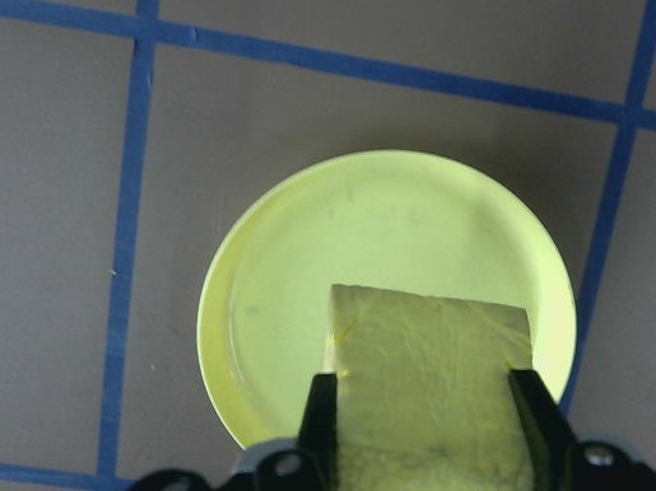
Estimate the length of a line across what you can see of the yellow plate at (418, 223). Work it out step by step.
Real size ~ 17.9 cm
Edges: (199, 315), (561, 260)
Apparent size = sqrt((561 - 199)**2 + (315 - 260)**2) = 366 px
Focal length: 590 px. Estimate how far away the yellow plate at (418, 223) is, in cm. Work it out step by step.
Depth = focal length * real size / apparent size = 590 * 17.9 / 366 = 28.9 cm
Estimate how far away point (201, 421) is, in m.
0.312
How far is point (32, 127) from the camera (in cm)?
27.7
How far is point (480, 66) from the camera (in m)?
0.284
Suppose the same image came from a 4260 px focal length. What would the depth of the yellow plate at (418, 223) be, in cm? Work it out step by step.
Depth = focal length * real size / apparent size = 4260 * 17.9 / 366 = 208.3 cm
